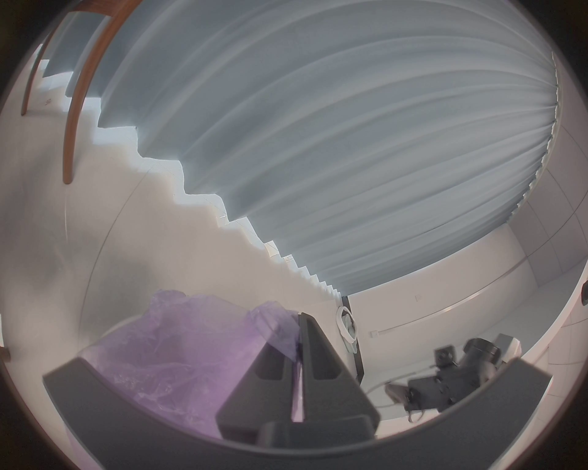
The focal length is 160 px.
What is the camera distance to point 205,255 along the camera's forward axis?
1.780 ft

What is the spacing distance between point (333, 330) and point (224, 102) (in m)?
1.650

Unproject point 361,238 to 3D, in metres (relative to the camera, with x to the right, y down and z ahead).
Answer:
(0.396, 0.017, 0.877)

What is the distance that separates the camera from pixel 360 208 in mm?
685

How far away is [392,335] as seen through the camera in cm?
147.0

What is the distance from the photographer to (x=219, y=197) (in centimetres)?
60.2

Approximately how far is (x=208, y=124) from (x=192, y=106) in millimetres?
69

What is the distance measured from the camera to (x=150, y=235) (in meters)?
0.365

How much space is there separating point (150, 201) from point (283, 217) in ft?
1.697

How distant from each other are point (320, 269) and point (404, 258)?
773 mm

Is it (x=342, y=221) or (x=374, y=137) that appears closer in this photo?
(x=374, y=137)

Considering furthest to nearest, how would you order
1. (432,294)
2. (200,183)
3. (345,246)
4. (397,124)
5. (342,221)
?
(432,294)
(345,246)
(342,221)
(200,183)
(397,124)

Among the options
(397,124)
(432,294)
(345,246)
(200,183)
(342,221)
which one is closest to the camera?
(397,124)

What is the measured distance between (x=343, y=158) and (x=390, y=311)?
73.88 inches

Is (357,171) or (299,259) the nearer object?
(357,171)

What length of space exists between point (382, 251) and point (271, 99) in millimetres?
1057

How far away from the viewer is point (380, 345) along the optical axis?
1.491 metres

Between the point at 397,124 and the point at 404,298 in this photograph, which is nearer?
the point at 397,124

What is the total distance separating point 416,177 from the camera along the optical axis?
0.521 meters

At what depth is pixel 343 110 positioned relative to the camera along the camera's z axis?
1.183 feet

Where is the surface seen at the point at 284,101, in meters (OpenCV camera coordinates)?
(-0.022, -0.313, 0.300)

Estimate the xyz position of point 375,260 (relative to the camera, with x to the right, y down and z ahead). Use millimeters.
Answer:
(611, 188, 1094)

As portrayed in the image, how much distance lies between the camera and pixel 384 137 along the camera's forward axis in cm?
39.5
